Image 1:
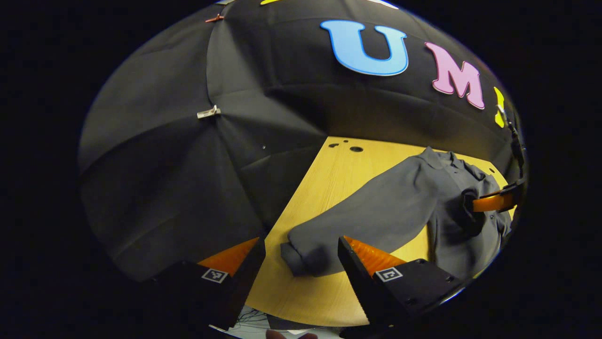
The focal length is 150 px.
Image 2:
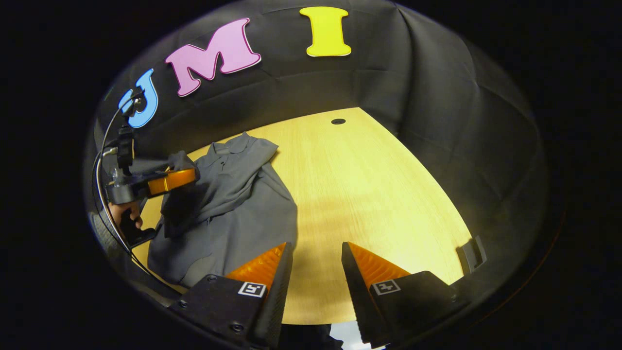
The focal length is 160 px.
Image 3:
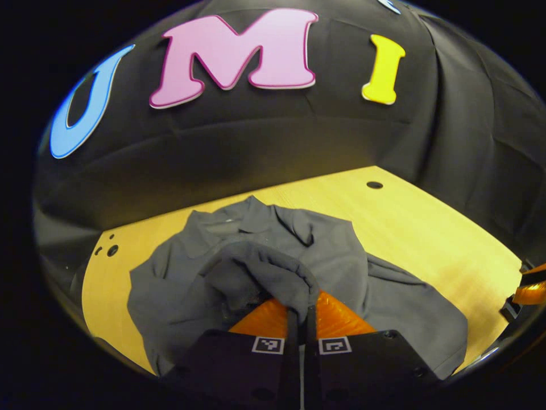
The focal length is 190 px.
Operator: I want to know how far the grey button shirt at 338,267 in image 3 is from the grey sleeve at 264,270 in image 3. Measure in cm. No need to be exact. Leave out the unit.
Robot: 16
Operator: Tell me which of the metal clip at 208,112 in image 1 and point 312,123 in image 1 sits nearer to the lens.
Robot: metal clip at 208,112 in image 1
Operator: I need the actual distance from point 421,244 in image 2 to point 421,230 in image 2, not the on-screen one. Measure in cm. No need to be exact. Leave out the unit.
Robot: 3
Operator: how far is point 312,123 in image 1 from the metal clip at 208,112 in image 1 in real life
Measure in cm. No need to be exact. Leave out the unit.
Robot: 42
